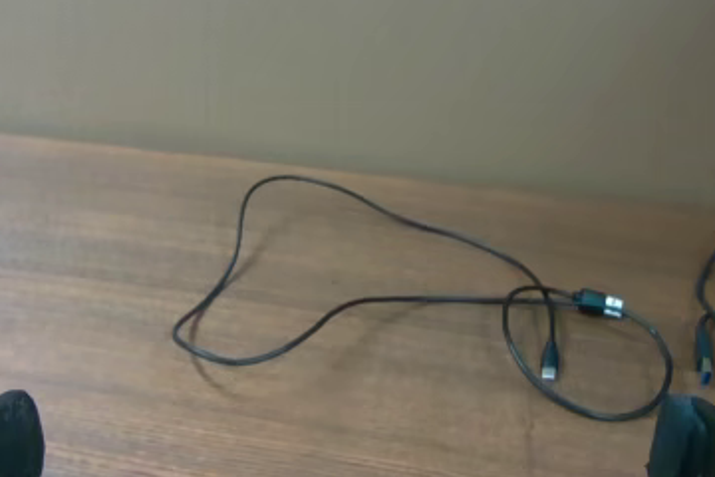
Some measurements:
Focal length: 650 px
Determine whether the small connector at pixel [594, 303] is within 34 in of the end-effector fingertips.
Yep
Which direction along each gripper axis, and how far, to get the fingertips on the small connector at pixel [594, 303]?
6.4 in right / 7.3 in down / 11.9 in forward
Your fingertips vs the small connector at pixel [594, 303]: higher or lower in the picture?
Lower
